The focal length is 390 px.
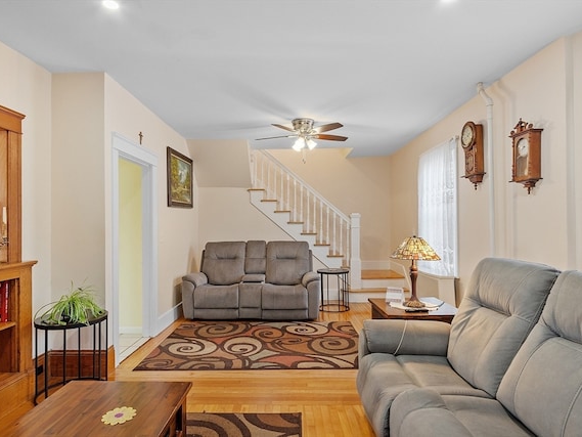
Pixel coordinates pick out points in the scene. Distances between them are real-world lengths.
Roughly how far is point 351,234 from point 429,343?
12.8 feet

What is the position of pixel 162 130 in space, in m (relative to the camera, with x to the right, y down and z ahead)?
(-1.58, -1.08, 4.76)

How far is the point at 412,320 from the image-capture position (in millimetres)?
2729

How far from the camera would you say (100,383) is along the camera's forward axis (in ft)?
7.14

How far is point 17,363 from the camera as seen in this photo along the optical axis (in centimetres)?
272

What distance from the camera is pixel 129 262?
4637 mm

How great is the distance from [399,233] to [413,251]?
4.10 m

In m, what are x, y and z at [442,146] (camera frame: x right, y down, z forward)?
(1.87, -0.88, 4.88)

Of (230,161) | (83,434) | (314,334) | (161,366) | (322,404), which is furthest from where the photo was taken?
(230,161)

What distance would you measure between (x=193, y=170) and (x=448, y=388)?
16.6 ft

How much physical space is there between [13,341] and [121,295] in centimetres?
194

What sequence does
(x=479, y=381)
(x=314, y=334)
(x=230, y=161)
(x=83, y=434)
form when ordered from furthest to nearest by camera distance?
(x=230, y=161) > (x=314, y=334) > (x=479, y=381) > (x=83, y=434)

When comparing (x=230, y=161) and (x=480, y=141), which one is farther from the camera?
(x=230, y=161)

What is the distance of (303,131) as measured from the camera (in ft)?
15.4

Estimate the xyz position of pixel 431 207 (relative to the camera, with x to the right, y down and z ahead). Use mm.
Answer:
(1886, -152, 5330)

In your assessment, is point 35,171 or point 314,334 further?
point 314,334

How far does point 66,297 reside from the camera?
2981 mm

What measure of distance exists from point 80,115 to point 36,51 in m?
0.55

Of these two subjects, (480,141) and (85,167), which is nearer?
(85,167)

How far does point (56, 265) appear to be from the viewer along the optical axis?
3222 millimetres

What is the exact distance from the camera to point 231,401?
2.81 meters

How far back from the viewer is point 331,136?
4772mm

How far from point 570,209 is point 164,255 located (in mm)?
4080
